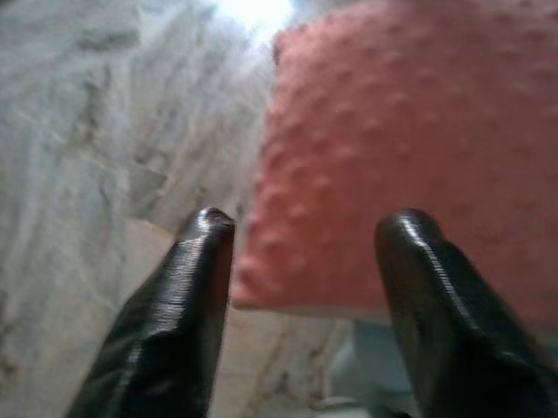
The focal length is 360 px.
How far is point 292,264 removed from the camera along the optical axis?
18.1 centimetres

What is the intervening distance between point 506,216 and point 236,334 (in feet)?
1.488

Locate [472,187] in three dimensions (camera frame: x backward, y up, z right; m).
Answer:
(-0.174, 0.010, 0.094)

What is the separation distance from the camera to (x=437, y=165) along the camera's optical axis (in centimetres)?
17.9

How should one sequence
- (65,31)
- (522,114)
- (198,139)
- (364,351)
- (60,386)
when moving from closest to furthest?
(522,114) → (364,351) → (60,386) → (198,139) → (65,31)

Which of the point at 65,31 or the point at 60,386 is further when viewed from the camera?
the point at 65,31

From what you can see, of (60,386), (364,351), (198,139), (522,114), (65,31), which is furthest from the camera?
(65,31)

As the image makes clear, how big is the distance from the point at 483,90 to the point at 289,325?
43.2 cm

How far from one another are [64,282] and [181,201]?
255mm

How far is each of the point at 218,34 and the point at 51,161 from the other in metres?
0.495

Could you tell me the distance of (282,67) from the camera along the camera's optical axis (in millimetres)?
245

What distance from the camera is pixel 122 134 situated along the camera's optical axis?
80.4cm

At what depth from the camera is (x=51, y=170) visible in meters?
0.801

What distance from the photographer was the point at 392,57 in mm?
206

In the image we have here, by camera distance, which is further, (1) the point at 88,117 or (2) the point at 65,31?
(2) the point at 65,31

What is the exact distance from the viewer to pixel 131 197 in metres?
0.716

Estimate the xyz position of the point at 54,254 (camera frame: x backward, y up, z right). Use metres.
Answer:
(-0.690, -0.087, -0.429)

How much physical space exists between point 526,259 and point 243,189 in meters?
0.541

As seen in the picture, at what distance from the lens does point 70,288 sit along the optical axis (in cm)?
64.8

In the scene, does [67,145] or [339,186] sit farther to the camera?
[67,145]

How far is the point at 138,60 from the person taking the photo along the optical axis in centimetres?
90.6

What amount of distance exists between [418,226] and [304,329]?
1.553 ft

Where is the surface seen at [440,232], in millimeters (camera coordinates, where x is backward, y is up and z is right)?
(-89, -6, 40)
